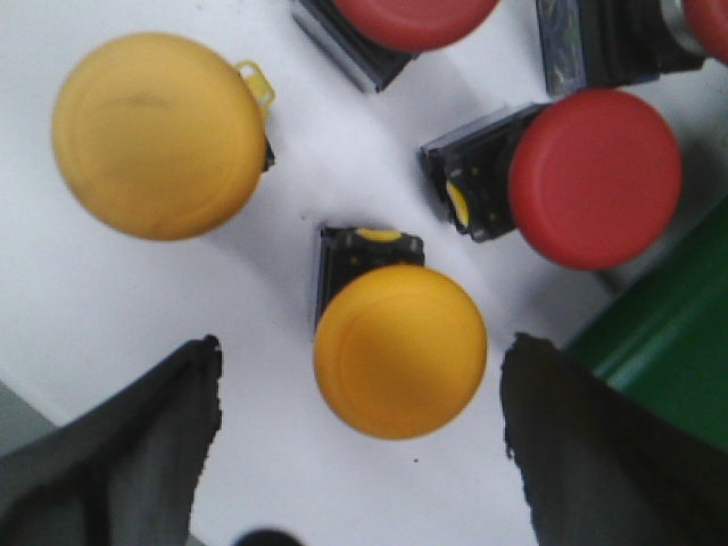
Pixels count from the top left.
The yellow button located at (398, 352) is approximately 3.8 centimeters in width.
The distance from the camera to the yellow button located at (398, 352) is 11.7 centimeters.
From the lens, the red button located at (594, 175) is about 11.8 centimeters away.
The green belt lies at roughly 13.6 centimeters from the camera.
